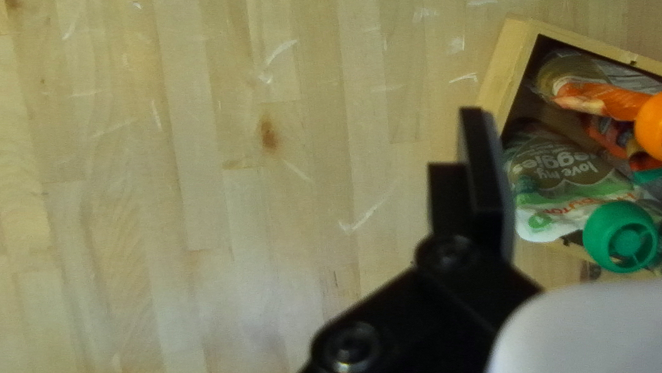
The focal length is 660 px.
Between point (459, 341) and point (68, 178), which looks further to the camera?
point (68, 178)

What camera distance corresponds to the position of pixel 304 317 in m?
0.485

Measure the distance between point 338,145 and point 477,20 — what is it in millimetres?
125

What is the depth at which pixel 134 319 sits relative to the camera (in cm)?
48.2

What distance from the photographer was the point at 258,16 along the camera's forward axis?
1.374 feet

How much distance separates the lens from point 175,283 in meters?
0.474

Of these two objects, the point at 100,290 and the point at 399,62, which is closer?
the point at 399,62

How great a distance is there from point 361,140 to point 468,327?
34.4 cm

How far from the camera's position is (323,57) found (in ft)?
1.403

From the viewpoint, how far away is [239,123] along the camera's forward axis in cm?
44.1

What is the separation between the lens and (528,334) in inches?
3.39

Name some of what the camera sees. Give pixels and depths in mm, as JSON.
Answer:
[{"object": "wooden box", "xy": [505, 72], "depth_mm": 391}]

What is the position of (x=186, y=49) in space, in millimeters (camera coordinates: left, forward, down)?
(90, 425, -87)

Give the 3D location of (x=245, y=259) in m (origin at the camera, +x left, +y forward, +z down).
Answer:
(0.057, 0.470, 0.049)

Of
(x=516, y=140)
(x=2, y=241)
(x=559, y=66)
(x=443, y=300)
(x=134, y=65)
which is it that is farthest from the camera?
(x=2, y=241)

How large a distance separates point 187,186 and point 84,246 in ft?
0.260

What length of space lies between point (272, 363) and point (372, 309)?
1.308ft

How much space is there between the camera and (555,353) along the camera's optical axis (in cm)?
8.2
